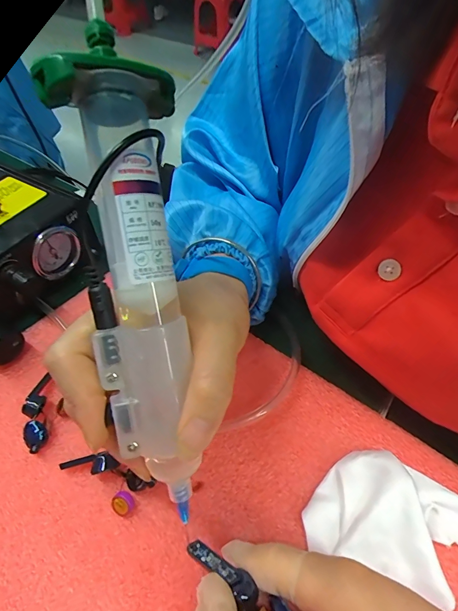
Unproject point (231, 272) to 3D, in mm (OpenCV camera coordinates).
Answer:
(1, -20, 225)

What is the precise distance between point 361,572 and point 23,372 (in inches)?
9.16

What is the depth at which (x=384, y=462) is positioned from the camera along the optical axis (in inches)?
7.70

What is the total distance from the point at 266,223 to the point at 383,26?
0.146 meters

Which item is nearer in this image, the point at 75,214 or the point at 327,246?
the point at 327,246

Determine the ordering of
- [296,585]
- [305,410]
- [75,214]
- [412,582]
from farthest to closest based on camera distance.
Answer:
[75,214], [305,410], [412,582], [296,585]

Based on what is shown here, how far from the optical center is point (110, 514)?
20.0 cm

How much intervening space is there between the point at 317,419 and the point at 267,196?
170mm

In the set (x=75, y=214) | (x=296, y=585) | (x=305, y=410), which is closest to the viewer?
(x=296, y=585)

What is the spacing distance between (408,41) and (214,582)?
0.239m

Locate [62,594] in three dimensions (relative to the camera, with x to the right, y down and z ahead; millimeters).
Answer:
(-82, 142, 179)

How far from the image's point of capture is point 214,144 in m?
0.301

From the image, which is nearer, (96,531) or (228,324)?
(228,324)

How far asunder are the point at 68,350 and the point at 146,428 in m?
0.045

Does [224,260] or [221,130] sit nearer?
[224,260]

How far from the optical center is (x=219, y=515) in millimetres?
200

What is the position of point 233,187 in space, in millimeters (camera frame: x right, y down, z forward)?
(4, -100, 309)

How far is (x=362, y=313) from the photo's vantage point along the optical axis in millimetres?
212

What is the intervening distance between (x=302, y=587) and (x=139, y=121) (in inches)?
7.76

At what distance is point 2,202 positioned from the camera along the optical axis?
0.930ft

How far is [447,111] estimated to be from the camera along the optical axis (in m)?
0.147

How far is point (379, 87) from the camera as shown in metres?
0.162

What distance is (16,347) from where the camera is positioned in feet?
0.822
